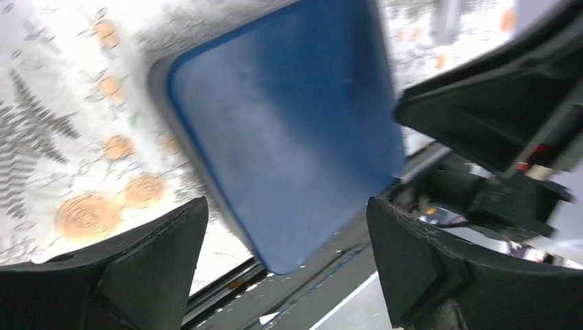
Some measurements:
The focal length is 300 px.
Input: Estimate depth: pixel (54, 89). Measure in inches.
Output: 7.4 inches
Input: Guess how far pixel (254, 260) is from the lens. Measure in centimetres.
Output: 31.6 centimetres
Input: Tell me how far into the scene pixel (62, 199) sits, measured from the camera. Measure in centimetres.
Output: 20.5 centimetres
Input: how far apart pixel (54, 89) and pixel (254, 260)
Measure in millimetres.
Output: 227 millimetres
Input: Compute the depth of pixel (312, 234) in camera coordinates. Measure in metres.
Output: 0.249 metres
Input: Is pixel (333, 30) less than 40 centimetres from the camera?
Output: Yep
